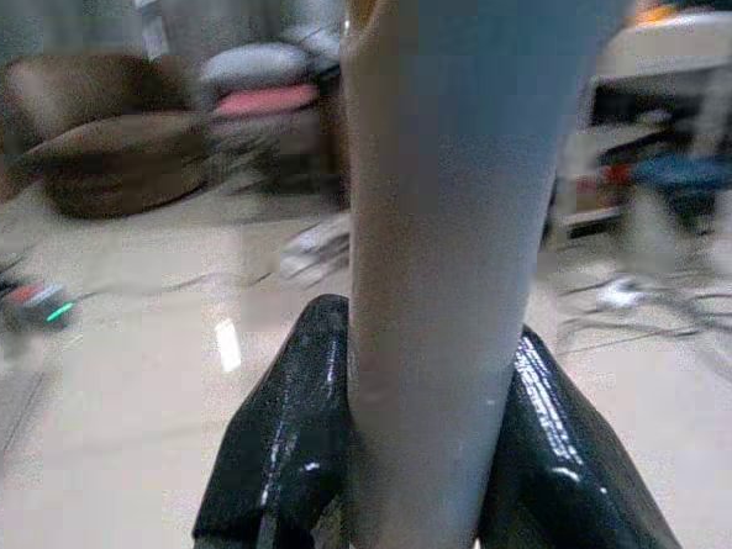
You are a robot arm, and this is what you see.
**Question:** What is the depth value of the surface at <342, 376>, in cm? Digits only.
**Answer:** 6.6

**Question:** How long would a straight line from the surface at <342, 376> to the surface at <479, 321> be, in cm? Digits only.
**Answer:** 2.0

**Question:** does the camera sit more than 17 centimeters from the surface at <456, 533>
**Answer:** no

**Question:** Let me check the distance from the surface at <456, 533> to the surface at <484, 466>. In cm, please. Digits only.
**Answer:** 1.3

**Question:** Work out how far the surface at <524, 396> is from the camera's viewpoint. In cm, please. Digits only.
**Answer:** 6.4

**Question:** Distance, the surface at <273, 395> to the surface at <465, 517>, in cm? Digits only.
**Answer:** 3.2

